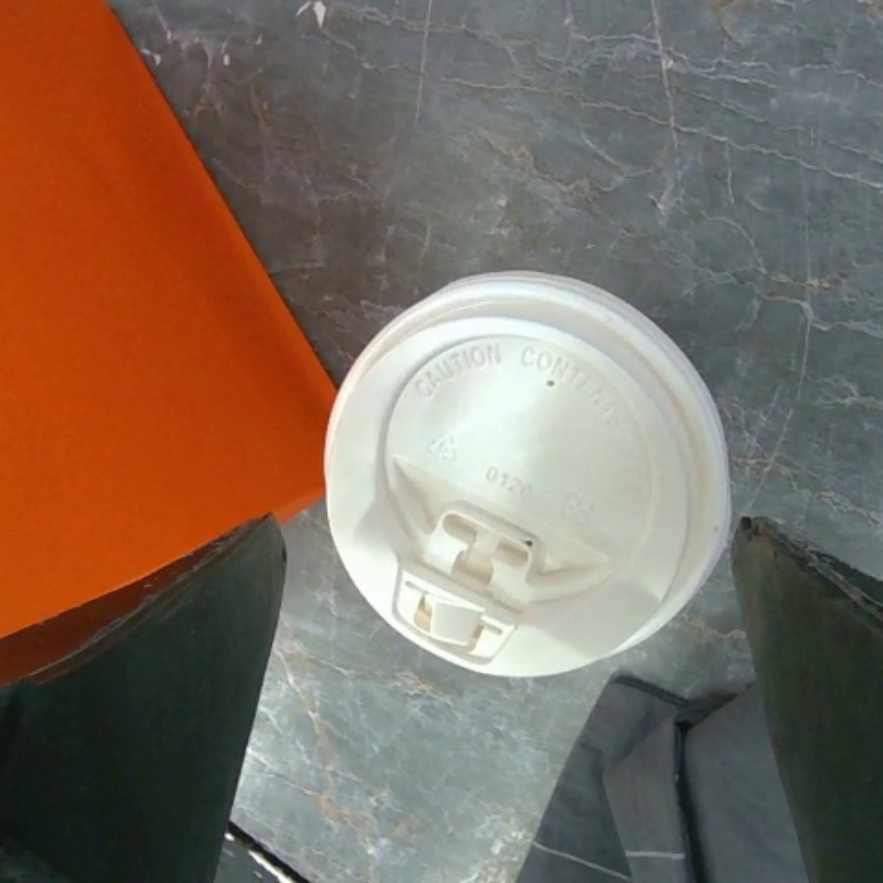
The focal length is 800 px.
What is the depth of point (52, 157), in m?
0.236
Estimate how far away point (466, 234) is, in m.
0.284
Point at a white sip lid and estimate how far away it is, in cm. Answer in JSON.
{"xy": [527, 473], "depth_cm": 16.4}
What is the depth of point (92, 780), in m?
0.082
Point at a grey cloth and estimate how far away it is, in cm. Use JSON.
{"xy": [666, 810], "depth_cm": 26.2}
